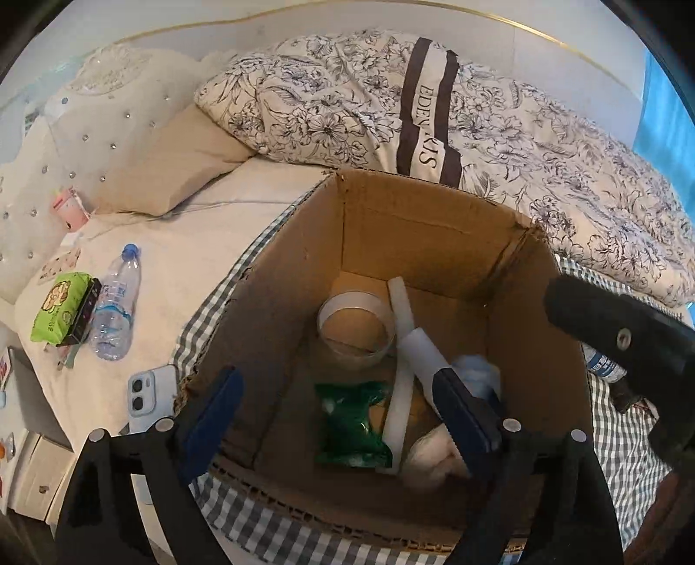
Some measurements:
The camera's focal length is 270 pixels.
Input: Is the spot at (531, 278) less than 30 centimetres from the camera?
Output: yes
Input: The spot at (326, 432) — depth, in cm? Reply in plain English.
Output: The estimated depth of the spot at (326, 432) from the camera is 21.6 centimetres.
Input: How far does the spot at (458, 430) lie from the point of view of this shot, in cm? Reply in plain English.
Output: Measured from the camera, the spot at (458, 430) is 8.0 centimetres away.
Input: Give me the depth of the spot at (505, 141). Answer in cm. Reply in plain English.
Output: Along the camera's viewing axis, the spot at (505, 141) is 47.3 centimetres out.
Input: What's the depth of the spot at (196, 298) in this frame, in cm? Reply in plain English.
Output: The distance between the lens and the spot at (196, 298) is 33.3 centimetres.
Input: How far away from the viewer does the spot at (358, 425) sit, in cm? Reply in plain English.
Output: In this image, the depth of the spot at (358, 425) is roughly 20.1 centimetres.
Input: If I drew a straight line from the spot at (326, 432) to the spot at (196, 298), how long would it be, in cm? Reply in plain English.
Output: Straight-line distance, the spot at (326, 432) to the spot at (196, 298): 24.9 centimetres.
